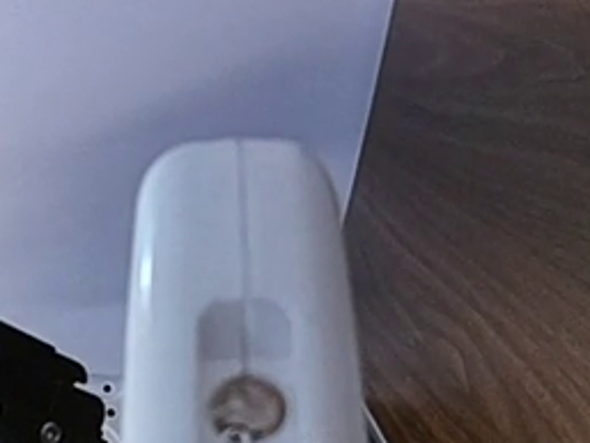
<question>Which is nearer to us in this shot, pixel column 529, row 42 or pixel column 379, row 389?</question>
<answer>pixel column 529, row 42</answer>
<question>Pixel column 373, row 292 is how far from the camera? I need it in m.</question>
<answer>0.63</answer>
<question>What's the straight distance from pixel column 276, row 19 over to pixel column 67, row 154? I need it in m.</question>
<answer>0.24</answer>
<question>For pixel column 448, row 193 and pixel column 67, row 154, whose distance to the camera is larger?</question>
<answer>pixel column 67, row 154</answer>
